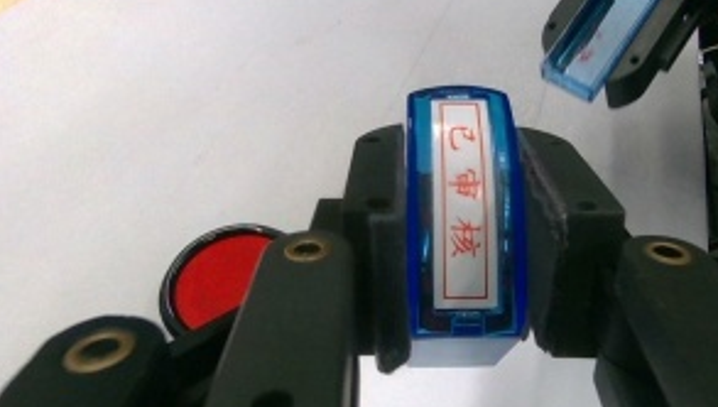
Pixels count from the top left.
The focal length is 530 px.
The distance from the camera to the point at (488, 246) is 0.085 m.
The distance from the camera to the point at (248, 87) is 0.362 m.
The distance from the camera to the point at (236, 400) is 0.055 m.
The distance from the camera to the point at (160, 23) is 0.412 m.
The distance from the camera to the point at (133, 133) is 0.333 m.
The distance from the camera to the point at (128, 268) is 0.270 m.
From where the picture was taken, the point at (280, 170) is about 0.311 m away.
Measured point to point, the point at (128, 268) and the point at (488, 246) are 0.228 m apart.
